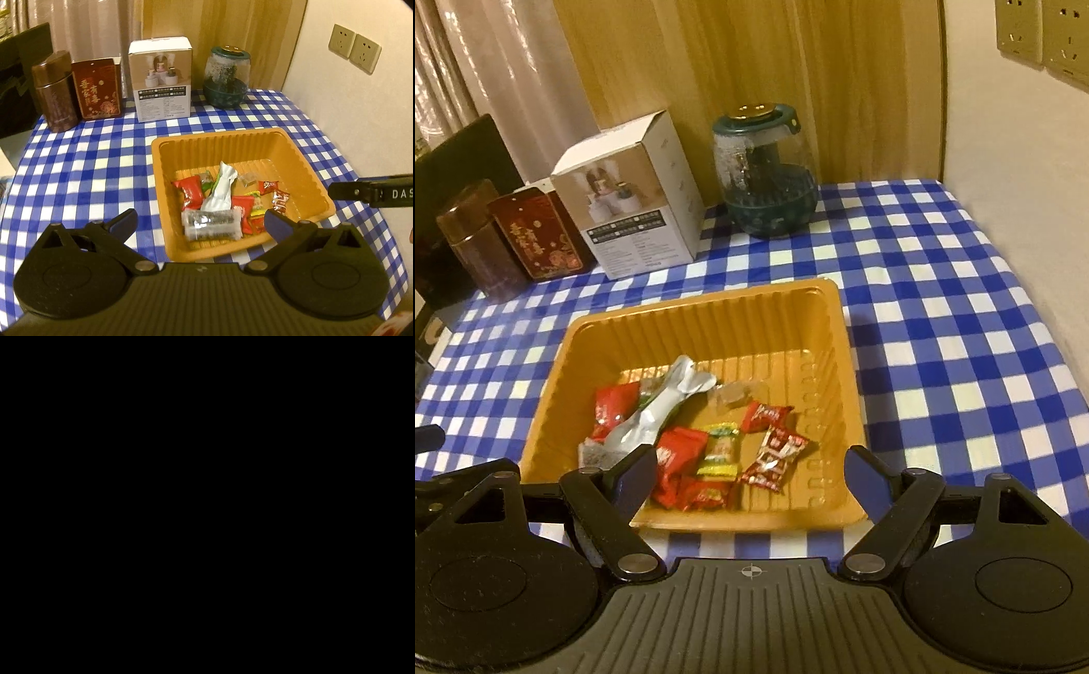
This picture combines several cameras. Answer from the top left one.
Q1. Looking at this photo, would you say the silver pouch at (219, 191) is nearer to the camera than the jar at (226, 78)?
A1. Yes.

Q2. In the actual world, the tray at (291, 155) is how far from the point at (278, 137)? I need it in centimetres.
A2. 5.1

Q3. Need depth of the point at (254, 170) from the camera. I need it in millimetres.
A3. 387

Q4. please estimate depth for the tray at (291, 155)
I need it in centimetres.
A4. 35.2

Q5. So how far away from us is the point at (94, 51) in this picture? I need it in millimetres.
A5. 1024

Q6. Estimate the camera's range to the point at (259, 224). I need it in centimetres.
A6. 28.8

